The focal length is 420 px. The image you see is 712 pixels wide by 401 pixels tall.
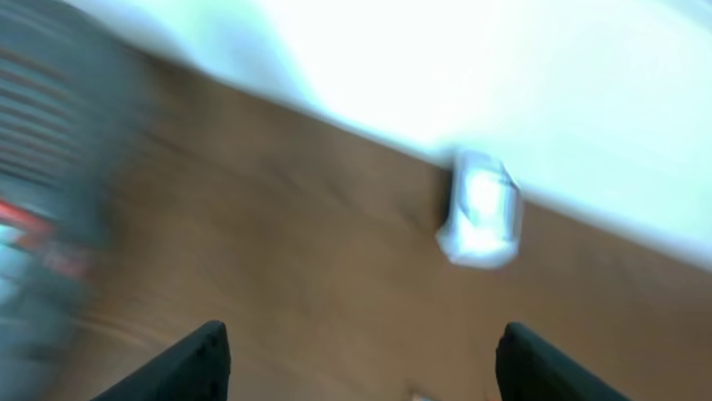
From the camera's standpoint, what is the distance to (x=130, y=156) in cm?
49.9

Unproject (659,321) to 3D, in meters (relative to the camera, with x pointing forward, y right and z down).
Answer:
(0.709, 0.524, 0.209)

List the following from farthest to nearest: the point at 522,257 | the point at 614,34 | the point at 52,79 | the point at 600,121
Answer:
the point at 522,257
the point at 600,121
the point at 52,79
the point at 614,34

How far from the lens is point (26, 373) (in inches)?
14.53

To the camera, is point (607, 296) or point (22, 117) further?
point (607, 296)

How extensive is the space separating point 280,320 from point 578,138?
461 mm

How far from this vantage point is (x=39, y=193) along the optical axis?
1.368 ft

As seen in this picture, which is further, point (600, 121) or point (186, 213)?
point (600, 121)

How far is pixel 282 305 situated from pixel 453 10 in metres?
0.38

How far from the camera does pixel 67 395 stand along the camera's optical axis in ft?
1.29

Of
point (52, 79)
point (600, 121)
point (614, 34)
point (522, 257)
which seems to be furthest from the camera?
point (522, 257)

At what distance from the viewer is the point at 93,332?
420 millimetres

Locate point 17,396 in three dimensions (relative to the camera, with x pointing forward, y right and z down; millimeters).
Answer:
(362, -293, 169)

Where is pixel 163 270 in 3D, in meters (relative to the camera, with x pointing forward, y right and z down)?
(0.465, -0.213, 0.078)

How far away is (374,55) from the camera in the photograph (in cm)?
50.0

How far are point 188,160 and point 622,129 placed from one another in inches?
22.08

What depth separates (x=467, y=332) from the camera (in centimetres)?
56.9

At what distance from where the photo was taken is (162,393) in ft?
0.22

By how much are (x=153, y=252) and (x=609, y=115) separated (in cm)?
57.4

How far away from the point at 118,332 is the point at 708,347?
3.038ft

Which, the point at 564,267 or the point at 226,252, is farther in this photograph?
the point at 564,267

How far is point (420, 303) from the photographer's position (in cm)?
56.1

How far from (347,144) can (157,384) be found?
1.841 feet
